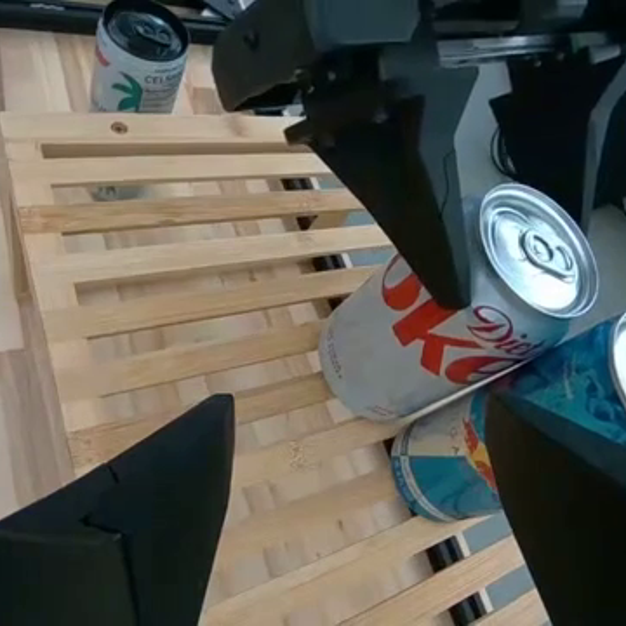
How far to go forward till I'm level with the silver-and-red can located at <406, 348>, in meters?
0.110 m
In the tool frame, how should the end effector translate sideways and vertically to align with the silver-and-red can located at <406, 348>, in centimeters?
Right: 2.6 cm / down: 3.5 cm
